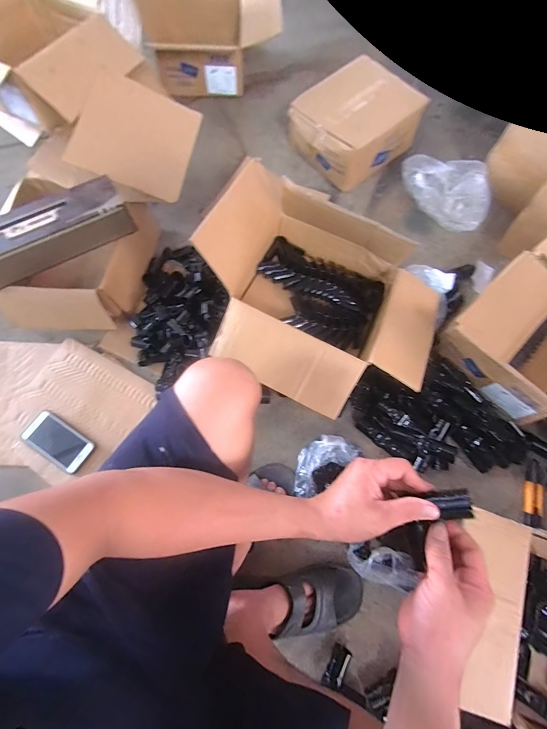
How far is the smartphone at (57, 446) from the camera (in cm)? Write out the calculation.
Edge pixels: (30, 423), (84, 463)
True span across the view ≈ 15.3 cm
Span in pixels = sqrt((84 - 30)^2 + (463 - 423)^2) = 67 px
Focal length ≈ 320 px
Distance from the camera = focal length * true span / span in pixels = 320 * 15.3 / 67 = 73.1 cm
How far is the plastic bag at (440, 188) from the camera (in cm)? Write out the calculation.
Edge pixels: (405, 188), (490, 189)
True span across the view ≈ 24.6 cm
Span in pixels = sqrt((490 - 405)^2 + (189 - 188)^2) = 85 px
Distance from the camera = focal length * true span / span in pixels = 320 * 24.6 / 85 = 92.6 cm
